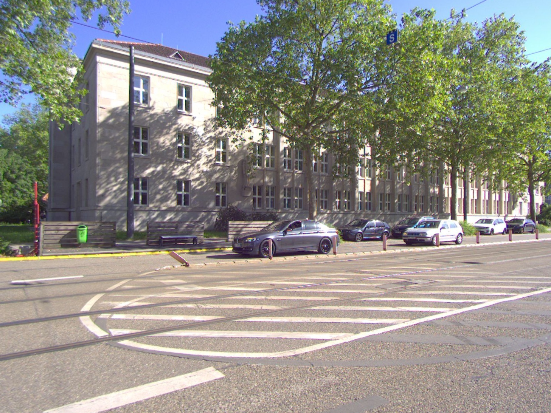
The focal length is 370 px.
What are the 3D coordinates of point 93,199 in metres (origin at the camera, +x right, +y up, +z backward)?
(-12.30, 0.46, -24.68)

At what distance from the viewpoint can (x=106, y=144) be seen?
2493 cm

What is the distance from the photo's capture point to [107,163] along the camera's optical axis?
982 inches

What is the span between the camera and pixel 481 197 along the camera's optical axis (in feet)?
185

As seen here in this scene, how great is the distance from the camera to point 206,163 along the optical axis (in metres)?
29.3

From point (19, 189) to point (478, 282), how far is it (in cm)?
6488

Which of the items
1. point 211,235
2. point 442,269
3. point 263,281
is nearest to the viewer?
point 263,281

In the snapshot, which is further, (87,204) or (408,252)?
(87,204)

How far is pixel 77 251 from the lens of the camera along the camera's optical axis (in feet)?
48.3

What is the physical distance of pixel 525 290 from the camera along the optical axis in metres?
7.92

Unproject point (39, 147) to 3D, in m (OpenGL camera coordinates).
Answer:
(-39.30, 9.39, -60.75)

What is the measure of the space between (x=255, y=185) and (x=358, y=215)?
1302 centimetres

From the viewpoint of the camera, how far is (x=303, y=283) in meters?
8.38

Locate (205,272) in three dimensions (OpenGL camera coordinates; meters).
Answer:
(-1.85, -1.69, -9.78)

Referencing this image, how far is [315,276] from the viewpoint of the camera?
933cm

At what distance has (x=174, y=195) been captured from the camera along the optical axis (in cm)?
2772

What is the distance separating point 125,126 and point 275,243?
1661 cm

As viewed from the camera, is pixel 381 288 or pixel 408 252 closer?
pixel 381 288

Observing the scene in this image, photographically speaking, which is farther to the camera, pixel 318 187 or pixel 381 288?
pixel 318 187

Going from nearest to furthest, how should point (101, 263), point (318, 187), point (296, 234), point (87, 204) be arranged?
1. point (101, 263)
2. point (296, 234)
3. point (87, 204)
4. point (318, 187)

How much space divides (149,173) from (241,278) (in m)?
20.0

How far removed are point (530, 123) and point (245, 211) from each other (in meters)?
22.1

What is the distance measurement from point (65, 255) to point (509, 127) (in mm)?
29250
